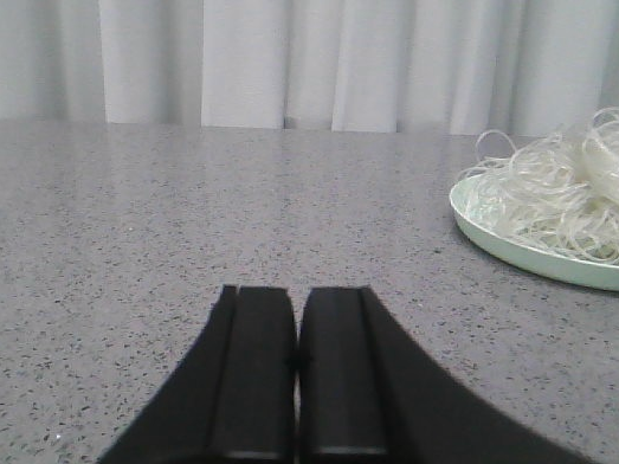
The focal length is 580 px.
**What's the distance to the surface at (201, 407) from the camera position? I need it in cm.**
7.7 centimetres

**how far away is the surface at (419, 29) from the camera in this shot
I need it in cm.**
68.9 centimetres

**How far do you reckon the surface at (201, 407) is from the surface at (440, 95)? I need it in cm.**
69.0 centimetres

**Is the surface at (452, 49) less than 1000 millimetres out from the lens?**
Yep

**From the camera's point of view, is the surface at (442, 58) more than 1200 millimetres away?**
Nope

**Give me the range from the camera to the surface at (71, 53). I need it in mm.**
702 millimetres

